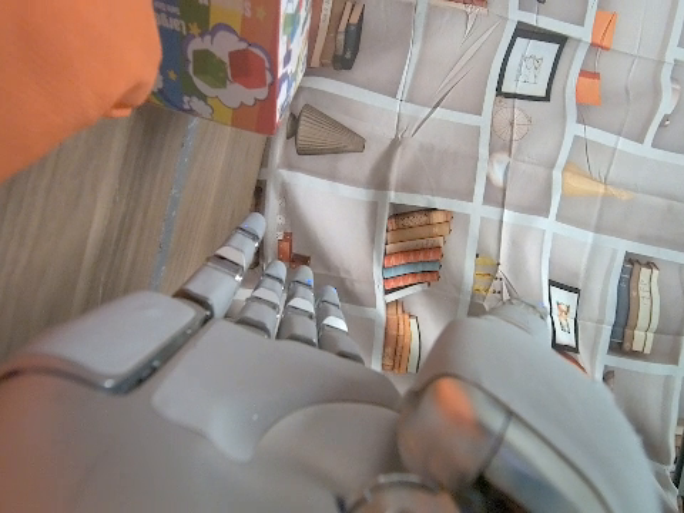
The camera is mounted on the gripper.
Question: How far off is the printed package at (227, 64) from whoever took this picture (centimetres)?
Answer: I'd say 16.5 cm.

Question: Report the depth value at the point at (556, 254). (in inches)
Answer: 22.5 in.

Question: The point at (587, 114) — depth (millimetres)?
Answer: That's 577 mm.

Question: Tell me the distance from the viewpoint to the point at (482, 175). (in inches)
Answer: Estimated at 21.7 in.

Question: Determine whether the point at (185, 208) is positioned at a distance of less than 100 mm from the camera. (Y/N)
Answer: N

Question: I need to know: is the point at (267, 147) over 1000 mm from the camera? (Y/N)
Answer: N

